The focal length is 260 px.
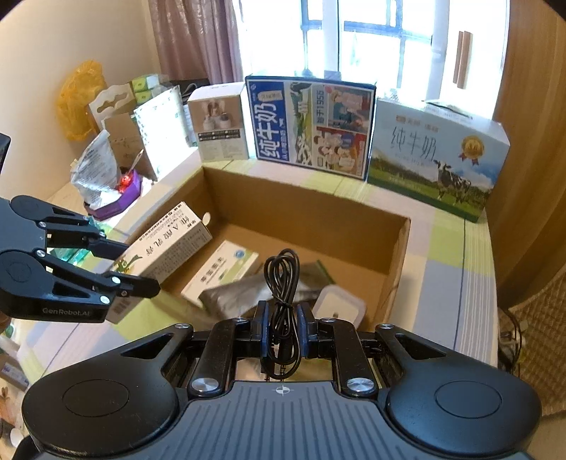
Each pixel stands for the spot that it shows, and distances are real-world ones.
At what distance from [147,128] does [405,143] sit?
107.6cm

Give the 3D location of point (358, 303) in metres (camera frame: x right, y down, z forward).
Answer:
(0.093, 0.070, 0.308)

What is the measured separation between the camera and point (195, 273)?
415mm

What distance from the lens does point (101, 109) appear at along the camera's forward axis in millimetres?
1033

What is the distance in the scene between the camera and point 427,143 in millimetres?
409

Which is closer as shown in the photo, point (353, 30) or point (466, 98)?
point (466, 98)

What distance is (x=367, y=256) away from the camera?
379 millimetres

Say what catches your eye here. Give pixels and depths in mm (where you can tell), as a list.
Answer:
- coiled black cable [282,280]
- silver foil pouch [244,292]: 329 mm
- white medicine box [221,271]: 392 mm

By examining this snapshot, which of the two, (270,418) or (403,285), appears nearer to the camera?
(270,418)

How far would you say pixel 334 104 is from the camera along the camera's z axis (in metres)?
0.450

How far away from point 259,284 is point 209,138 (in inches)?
16.89

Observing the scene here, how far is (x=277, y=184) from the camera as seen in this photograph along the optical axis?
36.2 cm

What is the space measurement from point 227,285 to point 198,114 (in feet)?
1.390

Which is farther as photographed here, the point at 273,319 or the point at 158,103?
the point at 158,103

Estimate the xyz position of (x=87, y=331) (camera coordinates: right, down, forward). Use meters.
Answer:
(-0.331, 0.145, 0.345)

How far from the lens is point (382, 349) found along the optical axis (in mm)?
77

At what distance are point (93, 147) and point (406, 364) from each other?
50.00 inches

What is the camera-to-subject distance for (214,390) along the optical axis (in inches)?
2.14
